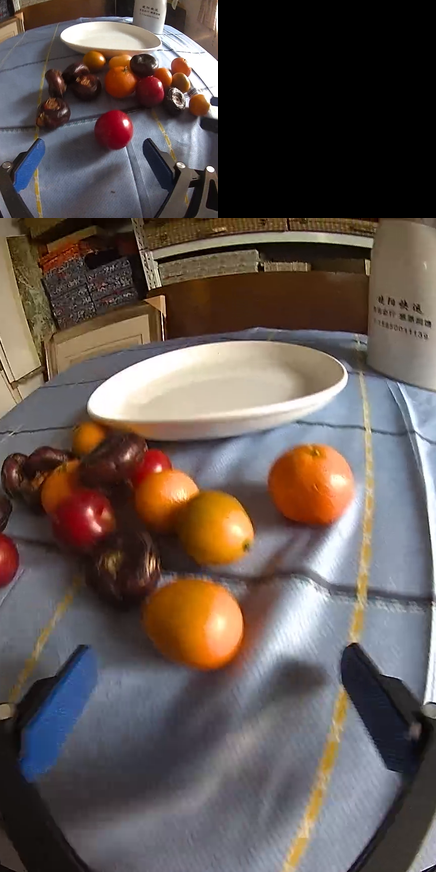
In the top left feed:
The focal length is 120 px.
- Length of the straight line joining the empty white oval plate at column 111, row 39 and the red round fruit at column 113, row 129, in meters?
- About 0.280 m
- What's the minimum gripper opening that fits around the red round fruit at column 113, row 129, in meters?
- About 0.038 m
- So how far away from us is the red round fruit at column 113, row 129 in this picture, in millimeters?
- About 106 mm
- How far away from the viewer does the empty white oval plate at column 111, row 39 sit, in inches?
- About 11.7 in
